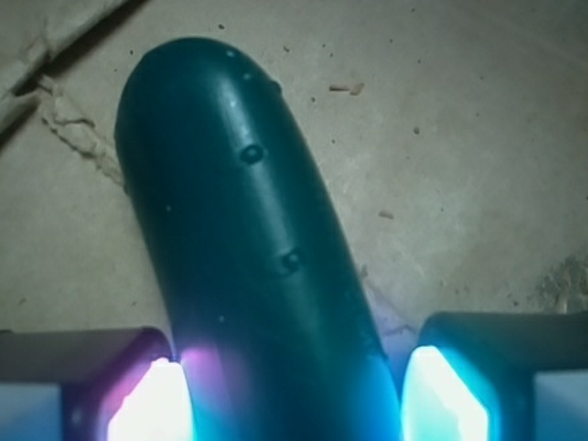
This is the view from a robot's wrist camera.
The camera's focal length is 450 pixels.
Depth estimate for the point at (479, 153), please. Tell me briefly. Roughly 3.0 inches.
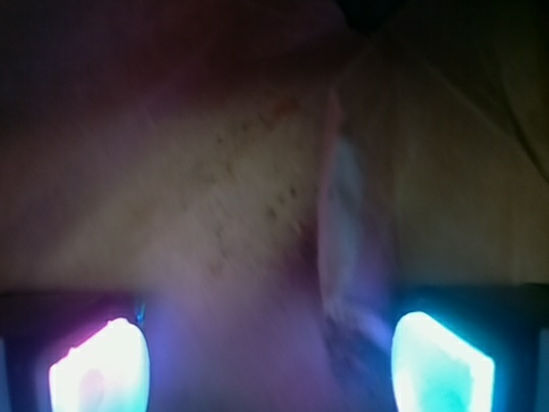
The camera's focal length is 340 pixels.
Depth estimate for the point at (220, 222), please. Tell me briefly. Roughly 2.4 inches.
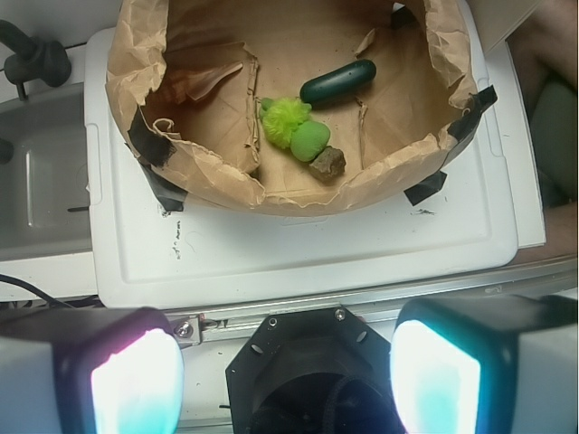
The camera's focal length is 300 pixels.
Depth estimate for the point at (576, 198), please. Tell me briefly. Roughly 16.1 inches.
